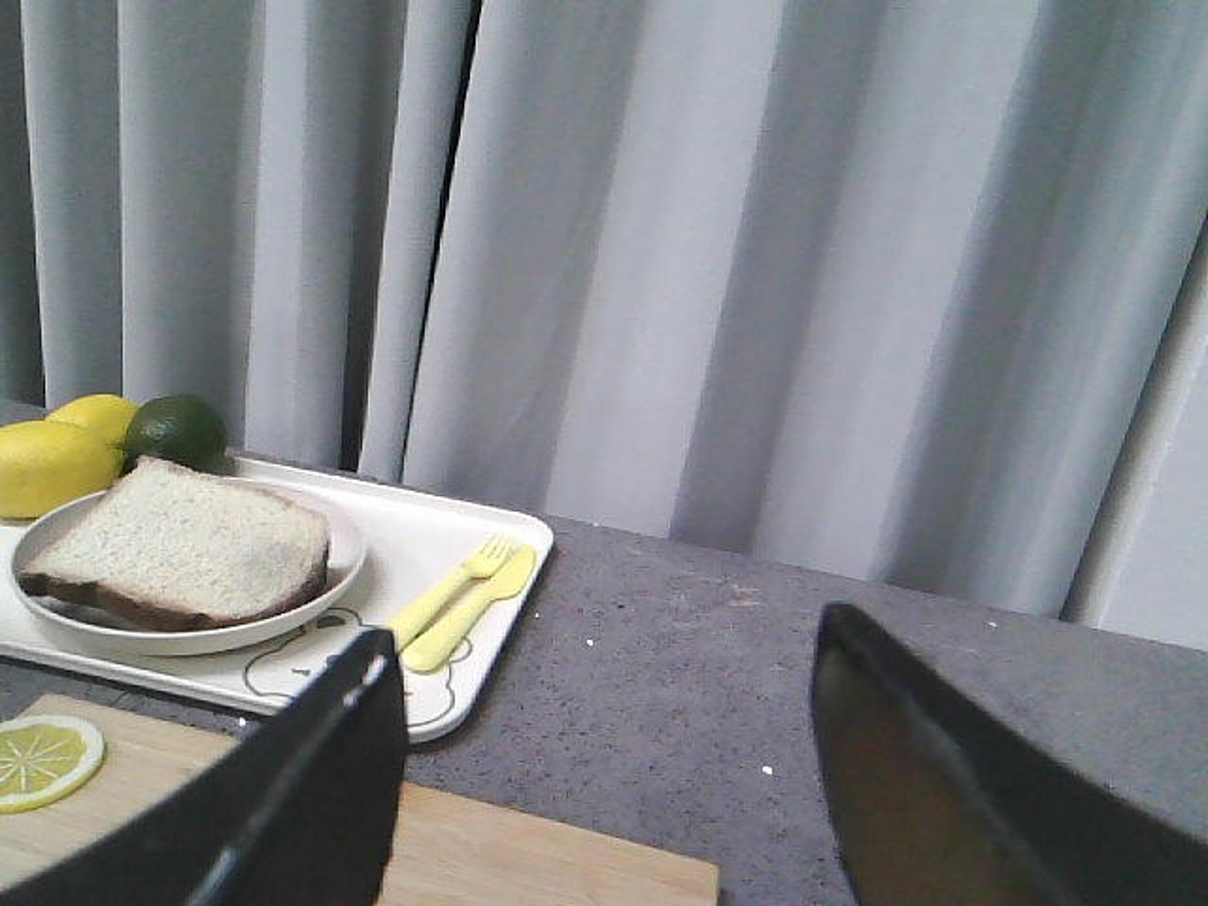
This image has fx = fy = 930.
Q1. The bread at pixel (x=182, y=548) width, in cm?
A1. 13.7 cm.

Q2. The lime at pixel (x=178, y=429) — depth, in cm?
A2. 64.9 cm.

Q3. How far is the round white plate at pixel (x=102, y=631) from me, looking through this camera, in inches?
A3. 18.5 in.

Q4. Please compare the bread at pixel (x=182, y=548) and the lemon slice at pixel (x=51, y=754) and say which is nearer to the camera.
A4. The lemon slice.

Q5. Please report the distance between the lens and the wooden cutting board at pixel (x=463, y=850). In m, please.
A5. 0.389 m.

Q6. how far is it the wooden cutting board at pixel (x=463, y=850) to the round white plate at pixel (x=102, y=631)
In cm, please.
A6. 22.2 cm.

